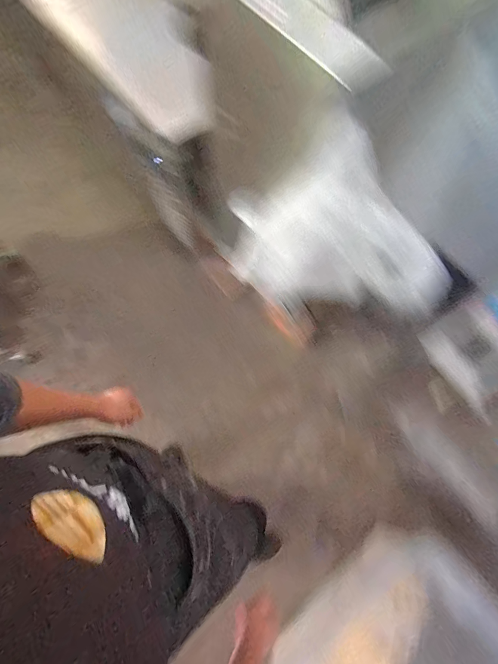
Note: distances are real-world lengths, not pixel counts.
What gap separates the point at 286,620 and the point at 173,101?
2.047 meters

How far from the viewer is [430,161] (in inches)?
34.00

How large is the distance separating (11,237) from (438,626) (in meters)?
2.594

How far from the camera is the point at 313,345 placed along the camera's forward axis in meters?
1.609

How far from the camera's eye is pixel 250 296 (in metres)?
1.720

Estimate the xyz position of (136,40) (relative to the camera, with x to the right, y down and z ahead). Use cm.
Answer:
(-37.6, -97.6, 109.0)

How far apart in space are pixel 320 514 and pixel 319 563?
19.7 cm

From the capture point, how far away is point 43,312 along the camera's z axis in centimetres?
172.1

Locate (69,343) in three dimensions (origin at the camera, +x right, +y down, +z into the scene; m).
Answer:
(-0.945, 0.060, 1.719)

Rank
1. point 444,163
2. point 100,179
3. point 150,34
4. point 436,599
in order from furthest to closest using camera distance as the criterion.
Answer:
point 100,179 > point 436,599 > point 150,34 > point 444,163

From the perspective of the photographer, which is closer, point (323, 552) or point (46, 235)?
point (323, 552)

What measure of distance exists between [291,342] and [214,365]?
1.429 ft

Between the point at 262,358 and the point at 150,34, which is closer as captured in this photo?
the point at 150,34

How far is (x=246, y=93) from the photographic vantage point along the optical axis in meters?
1.209

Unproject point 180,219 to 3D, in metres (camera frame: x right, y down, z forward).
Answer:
(-0.343, -0.566, 1.640)

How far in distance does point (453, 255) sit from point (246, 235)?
587 mm

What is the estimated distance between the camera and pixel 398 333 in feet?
4.614

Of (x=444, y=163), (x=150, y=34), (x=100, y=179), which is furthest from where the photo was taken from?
(x=100, y=179)

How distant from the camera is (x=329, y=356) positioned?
1.575 metres

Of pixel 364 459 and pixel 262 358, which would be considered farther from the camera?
pixel 262 358

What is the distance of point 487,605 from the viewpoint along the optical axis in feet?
3.839

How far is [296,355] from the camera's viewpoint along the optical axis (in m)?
1.644

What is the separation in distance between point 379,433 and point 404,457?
0.126 metres
